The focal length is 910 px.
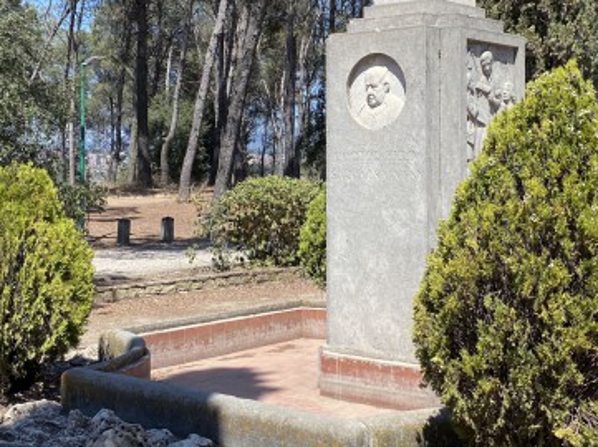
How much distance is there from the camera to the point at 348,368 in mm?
6327

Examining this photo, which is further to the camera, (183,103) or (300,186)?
(183,103)

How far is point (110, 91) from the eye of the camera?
58326 millimetres

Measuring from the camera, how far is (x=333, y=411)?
19.8 feet

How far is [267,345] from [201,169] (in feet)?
118

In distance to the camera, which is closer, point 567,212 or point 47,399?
point 567,212

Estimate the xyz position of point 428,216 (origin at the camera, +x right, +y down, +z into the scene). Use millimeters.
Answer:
(830, -51, 5792)

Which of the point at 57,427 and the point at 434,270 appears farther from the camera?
the point at 57,427

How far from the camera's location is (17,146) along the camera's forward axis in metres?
15.1

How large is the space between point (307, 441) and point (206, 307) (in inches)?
308

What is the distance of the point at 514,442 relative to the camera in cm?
396

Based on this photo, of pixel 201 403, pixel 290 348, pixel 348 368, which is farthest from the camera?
pixel 290 348

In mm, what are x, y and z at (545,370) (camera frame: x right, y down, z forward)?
(1018, 600, 3751)

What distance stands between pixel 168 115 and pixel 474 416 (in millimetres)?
46281

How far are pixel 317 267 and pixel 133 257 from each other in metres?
7.17

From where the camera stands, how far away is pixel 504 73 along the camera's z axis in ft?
20.6

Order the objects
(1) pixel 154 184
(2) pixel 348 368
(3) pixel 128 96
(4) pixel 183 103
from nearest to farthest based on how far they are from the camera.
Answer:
(2) pixel 348 368 → (1) pixel 154 184 → (4) pixel 183 103 → (3) pixel 128 96

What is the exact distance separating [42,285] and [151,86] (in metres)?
46.7

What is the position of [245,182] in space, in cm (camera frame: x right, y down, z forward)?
(-86, -68, 1507)

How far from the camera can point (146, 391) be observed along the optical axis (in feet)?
18.7

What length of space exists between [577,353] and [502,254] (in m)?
0.51

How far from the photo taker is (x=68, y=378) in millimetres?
6226

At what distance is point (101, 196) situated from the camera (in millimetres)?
15993
